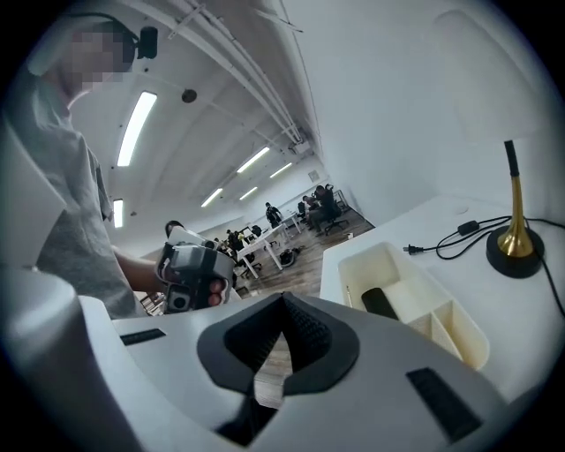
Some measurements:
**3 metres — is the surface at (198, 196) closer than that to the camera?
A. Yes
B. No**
B

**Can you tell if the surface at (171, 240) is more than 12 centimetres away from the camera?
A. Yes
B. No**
A

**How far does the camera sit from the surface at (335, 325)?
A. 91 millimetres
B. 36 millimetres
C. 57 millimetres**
C

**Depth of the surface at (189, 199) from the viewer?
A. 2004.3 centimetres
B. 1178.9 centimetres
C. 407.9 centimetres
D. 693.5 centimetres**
C

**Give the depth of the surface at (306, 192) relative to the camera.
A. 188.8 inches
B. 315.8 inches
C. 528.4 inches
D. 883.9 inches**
A

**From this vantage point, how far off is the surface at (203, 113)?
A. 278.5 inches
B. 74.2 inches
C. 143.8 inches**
B

